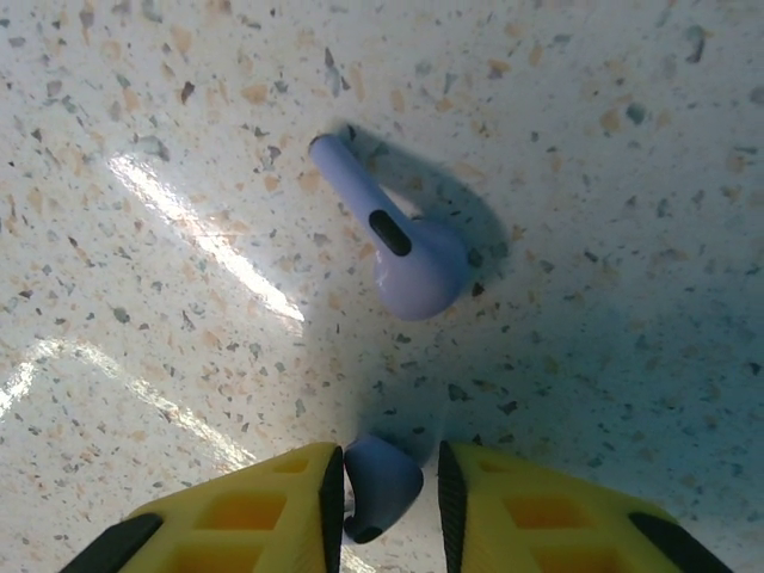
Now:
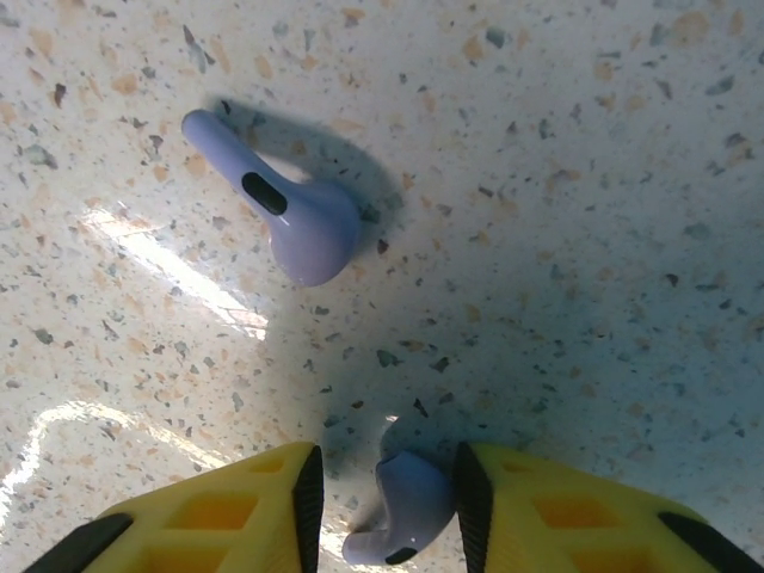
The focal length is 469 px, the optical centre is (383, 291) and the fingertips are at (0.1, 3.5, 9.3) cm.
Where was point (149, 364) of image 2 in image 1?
[220, 359]
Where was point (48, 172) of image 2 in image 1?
[159, 163]
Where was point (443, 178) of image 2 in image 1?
[552, 237]
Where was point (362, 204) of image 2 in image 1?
[468, 248]
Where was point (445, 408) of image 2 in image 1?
[503, 448]
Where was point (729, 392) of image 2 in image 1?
out of view
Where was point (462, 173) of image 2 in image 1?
[572, 235]
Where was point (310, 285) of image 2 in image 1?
[406, 320]
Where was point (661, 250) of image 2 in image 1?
[751, 339]
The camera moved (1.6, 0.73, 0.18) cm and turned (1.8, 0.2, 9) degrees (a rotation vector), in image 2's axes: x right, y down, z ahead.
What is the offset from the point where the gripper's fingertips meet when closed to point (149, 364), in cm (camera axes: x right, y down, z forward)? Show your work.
In image 1: (220, 359)
Lens distortion: small
Corrected for the turn = (220, 359) rotated by (-1.8, -0.2, -9) degrees = (231, 399)
Parallax in x = 231 - 149 = 82 px
Pixels from centre = 231 - 383 = -152 px
Depth = (focal length · move right - pixels from centre · move ahead) / parallax = (469 · 1.6 - (-152) · 0.18) / 82 = (750.4 - (-27.36)) / 82 = 777.76 / 82 = 9.5 cm
Right of the camera = (x - centre x) · depth / focal length = (149 - 383) · 9.5 / 469 = -4.7 cm
Down from the camera = (y - centre y) · depth / focal length = (364 - 291) · 9.5 / 469 = 1.5 cm
From the fingertips = (right, down, depth) - fingertips = (-4.7, 1.5, 9.5) - (0.1, 3.5, 9.3) = (-4.8, -2.0, 0.2) cm
Would closing now pinch that exact spot? maybe
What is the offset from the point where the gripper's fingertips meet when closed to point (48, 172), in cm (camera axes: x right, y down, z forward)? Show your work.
In image 1: (159, 163)
Lens distortion: small
Corrected for the turn = (159, 163) rotated by (-1.8, -0.2, -9) degrees = (142, 215)
Parallax in x = 142 - 48 = 94 px
Pixels from centre = 142 - 383 = -241 px
Depth = (focal length · move right - pixels from centre · move ahead) / parallax = (469 · 1.6 - (-241) · 0.18) / 94 = (750.4 - (-43.38)) / 94 = 793.78 / 94 = 8.4 cm
Right of the camera = (x - centre x) · depth / focal length = (48 - 383) · 8.4 / 469 = -6.0 cm
Down from the camera = (y - centre y) · depth / focal length = (172 - 291) · 8.4 / 469 = -2.1 cm
From the fingertips = (right, down, depth) - fingertips = (-6.0, -2.1, 8.4) - (0.1, 3.5, 9.3) = (-6.1, -5.6, -0.9) cm
Would closing now pinch that exact spot? no
